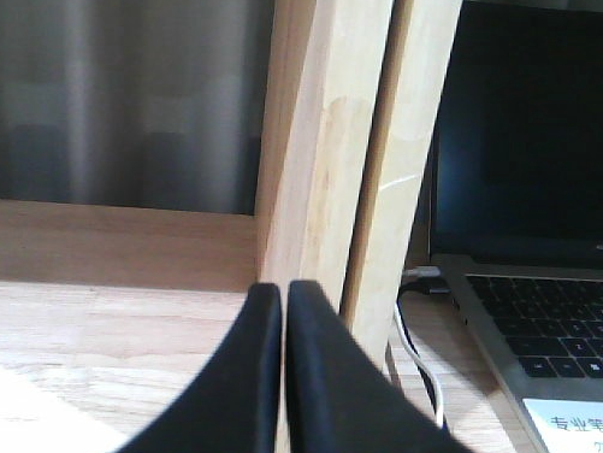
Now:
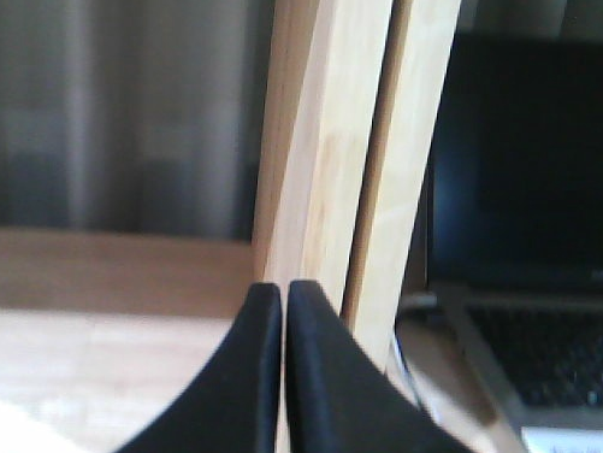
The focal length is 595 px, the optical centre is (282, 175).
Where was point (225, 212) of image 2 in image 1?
[227, 185]
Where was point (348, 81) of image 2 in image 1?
[354, 44]
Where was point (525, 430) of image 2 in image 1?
[527, 401]
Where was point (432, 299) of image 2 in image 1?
[435, 271]
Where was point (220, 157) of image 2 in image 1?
[222, 129]
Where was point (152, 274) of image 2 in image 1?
[154, 245]
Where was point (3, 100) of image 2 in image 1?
[2, 71]
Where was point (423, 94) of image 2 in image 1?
[431, 58]
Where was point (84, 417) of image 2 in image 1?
[88, 386]
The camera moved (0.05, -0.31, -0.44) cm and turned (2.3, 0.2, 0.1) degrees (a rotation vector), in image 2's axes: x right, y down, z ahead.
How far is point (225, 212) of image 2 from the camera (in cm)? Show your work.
Same point in image 1: (227, 185)
Lens distortion: small
With the camera's turn undone = (227, 185) rotated by (-2.3, -0.2, -0.1) degrees = (225, 209)
Disparity in y = 209 - 212 = -3 px, too small to triangulate
Depth ≈ 60.6 cm
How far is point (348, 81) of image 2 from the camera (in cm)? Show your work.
Same point in image 1: (354, 44)
Lens distortion: small
With the camera's turn undone = (354, 44) rotated by (-2.3, -0.2, -0.1) degrees = (351, 69)
Disparity in y = 69 - 81 = -12 px
Pixels from centre = 69 - 175 = -106 px
Depth = (focal length × move down - pixels from centre × move ahead) / disparity = (595 × (-0.31) - (-106) × (-0.44)) / (-12) = (-184.45 - 46.64) / (-12) = -231.09 / (-12) = 19.3 cm
